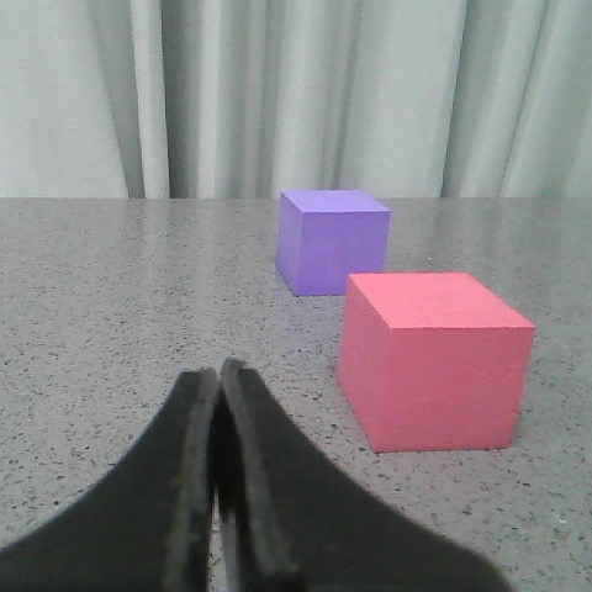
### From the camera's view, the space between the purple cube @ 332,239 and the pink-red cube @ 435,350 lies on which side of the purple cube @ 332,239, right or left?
Right

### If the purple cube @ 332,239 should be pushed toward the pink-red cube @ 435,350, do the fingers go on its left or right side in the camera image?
Left

